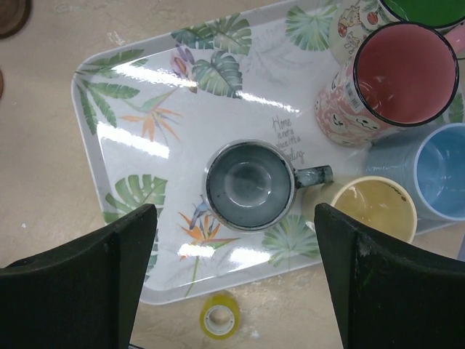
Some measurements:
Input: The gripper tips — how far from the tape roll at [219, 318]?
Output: 252 mm
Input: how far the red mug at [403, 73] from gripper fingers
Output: 240 mm
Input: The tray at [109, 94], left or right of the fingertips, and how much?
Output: Left 156 mm
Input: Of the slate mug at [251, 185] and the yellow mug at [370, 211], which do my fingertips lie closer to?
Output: The slate mug
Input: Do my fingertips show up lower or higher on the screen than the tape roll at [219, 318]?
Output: Higher
